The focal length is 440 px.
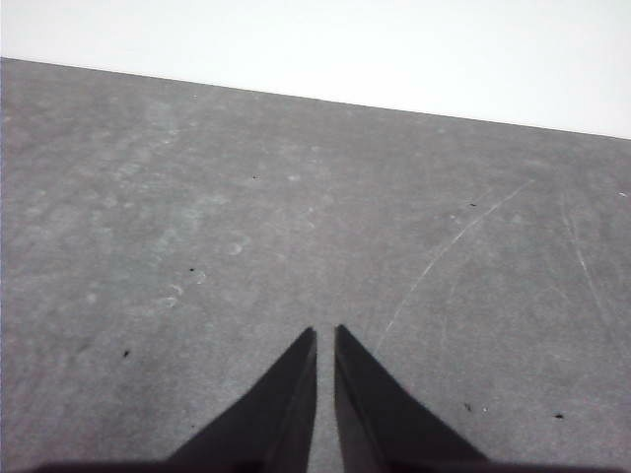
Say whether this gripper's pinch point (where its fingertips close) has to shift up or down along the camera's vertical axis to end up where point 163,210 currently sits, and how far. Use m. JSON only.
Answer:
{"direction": "up", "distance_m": 0.051}

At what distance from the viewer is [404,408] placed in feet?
0.261

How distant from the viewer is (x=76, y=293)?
292mm

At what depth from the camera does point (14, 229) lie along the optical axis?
340 mm

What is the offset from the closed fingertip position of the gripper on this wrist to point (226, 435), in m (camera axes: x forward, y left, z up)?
(-0.051, 0.017, -0.003)

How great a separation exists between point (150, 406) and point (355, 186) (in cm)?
30.2

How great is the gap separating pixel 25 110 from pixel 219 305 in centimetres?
40.9

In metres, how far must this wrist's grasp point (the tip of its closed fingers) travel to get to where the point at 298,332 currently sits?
0.170

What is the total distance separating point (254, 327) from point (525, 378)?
17.3cm

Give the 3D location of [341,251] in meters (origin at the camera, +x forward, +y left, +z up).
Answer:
(0.369, -0.015, -0.014)

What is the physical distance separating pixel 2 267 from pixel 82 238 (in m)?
0.054

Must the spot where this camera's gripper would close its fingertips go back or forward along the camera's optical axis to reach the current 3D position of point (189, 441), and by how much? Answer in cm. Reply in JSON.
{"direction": "back", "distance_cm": 5.2}

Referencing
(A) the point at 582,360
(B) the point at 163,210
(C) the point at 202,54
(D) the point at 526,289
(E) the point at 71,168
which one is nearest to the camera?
(A) the point at 582,360

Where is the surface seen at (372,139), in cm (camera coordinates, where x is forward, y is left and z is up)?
(58.8, -6.4, 12.7)

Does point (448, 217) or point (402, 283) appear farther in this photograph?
point (448, 217)

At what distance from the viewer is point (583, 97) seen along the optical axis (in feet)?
2.230

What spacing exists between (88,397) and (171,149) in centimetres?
31.5

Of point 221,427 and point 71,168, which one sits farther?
point 71,168

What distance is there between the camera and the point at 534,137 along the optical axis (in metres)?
0.673

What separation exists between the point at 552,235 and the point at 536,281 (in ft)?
0.303

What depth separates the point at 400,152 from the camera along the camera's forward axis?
1.851ft

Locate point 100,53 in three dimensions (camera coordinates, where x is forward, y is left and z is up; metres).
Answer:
(0.673, 0.336, 0.274)

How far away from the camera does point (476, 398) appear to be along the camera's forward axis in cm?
26.2

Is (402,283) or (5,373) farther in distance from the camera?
(402,283)

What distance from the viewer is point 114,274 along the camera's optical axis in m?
0.311

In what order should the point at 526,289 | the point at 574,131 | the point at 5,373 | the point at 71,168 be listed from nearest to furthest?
the point at 5,373, the point at 526,289, the point at 71,168, the point at 574,131

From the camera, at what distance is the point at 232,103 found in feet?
2.073
